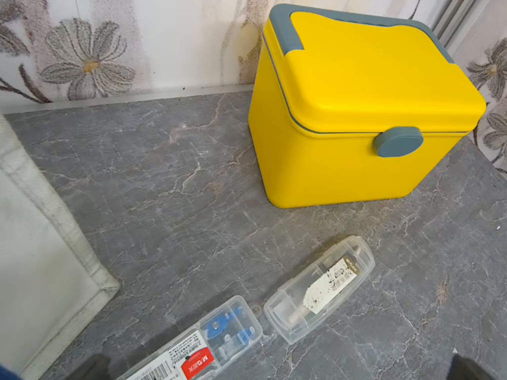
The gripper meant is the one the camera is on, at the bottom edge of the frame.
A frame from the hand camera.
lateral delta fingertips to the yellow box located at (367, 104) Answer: Roughly 0.072 m to the right for the yellow box.
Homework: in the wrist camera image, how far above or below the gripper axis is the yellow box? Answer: Approximately 0.016 m up.
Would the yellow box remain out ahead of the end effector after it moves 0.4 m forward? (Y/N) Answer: N
